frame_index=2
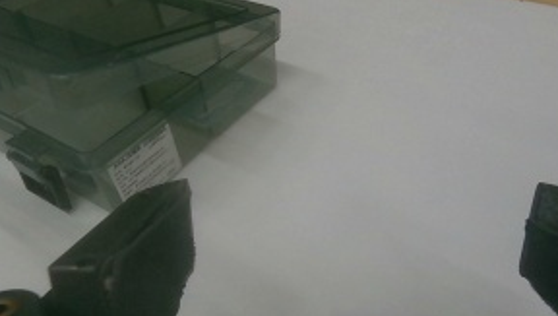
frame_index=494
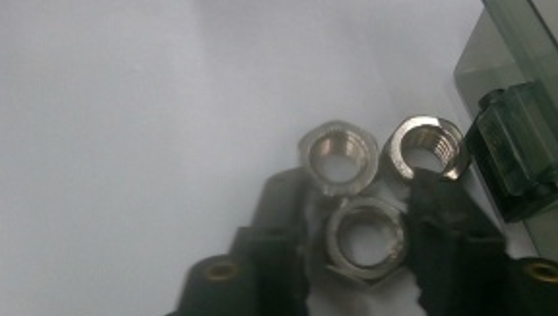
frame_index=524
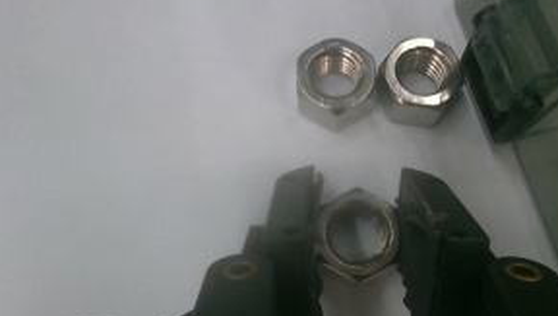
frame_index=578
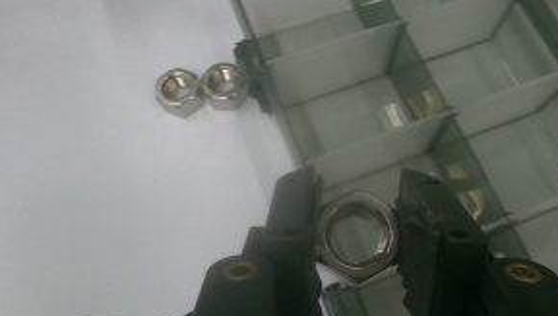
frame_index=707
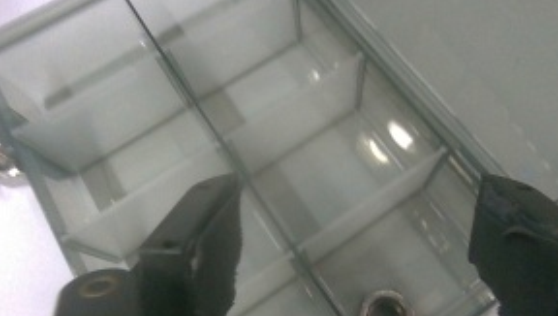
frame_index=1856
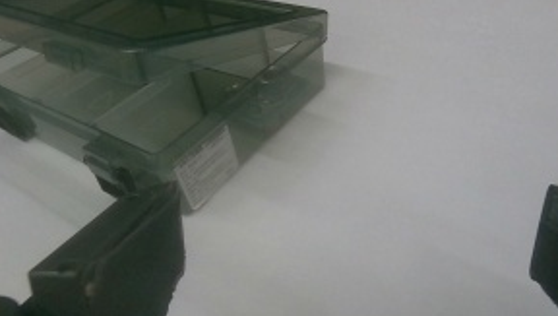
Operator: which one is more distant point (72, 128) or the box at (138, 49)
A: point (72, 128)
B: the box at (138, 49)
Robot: A
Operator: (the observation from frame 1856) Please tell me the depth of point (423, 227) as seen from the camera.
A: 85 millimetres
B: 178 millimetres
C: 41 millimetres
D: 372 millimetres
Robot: B
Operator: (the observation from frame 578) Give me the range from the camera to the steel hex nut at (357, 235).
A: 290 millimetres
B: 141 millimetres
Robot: B
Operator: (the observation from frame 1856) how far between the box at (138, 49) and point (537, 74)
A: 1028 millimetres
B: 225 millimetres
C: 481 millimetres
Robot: B
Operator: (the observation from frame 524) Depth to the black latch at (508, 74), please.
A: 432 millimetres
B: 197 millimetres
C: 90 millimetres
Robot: C
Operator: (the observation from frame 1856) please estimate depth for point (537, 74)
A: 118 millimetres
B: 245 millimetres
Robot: B
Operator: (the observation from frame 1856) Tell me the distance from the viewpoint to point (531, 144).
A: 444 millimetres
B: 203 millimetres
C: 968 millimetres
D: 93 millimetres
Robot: B
